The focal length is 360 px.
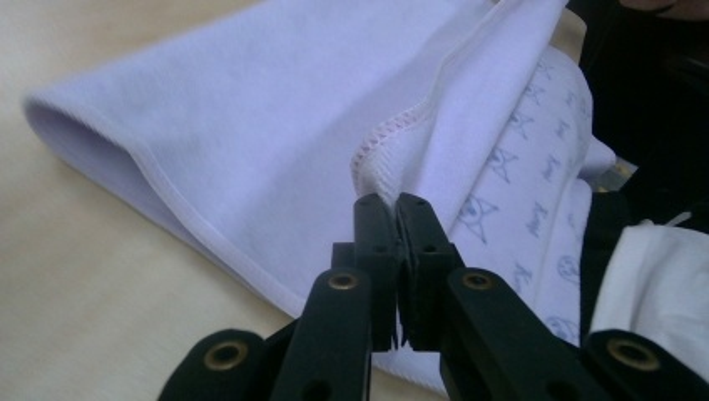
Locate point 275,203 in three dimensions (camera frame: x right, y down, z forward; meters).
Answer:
(-0.041, 0.001, 0.188)

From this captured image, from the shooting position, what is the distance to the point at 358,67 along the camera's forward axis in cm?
24.8

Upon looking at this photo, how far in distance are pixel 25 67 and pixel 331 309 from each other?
0.226 metres

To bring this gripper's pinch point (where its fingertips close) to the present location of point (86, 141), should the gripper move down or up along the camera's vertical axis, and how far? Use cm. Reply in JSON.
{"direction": "up", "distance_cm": 3.0}

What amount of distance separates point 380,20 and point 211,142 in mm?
177

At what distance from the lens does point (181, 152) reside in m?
0.181

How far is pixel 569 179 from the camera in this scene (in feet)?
0.927

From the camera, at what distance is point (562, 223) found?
0.265m

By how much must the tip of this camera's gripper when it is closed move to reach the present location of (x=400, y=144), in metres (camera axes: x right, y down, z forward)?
(0.007, -0.023, 0.024)

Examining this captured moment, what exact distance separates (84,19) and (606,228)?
0.418 meters

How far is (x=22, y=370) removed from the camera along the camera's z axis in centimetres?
12.4

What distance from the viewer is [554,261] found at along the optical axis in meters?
0.245

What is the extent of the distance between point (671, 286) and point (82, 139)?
38.5cm

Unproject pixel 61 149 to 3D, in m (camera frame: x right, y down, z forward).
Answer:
(-0.136, -0.024, 0.166)

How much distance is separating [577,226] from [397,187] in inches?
8.48

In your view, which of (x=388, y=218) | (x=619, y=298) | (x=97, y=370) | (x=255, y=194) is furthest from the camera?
(x=619, y=298)

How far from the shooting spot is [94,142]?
173 mm

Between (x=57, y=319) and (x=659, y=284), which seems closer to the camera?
(x=57, y=319)

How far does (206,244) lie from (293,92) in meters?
0.109

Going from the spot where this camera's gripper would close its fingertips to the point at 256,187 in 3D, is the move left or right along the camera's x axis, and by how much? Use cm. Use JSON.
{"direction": "left", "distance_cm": 6.0}

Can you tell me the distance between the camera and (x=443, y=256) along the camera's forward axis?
7.6 cm

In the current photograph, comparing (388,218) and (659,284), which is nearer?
(388,218)

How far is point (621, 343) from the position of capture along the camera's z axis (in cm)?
5.5

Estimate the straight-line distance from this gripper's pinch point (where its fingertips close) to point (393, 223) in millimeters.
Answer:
12

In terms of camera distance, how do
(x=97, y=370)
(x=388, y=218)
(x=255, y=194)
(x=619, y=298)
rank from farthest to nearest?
(x=619, y=298), (x=255, y=194), (x=97, y=370), (x=388, y=218)

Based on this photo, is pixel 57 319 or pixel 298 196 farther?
pixel 298 196

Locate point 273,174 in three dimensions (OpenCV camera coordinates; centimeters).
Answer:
(-4.3, -1.4, 19.4)
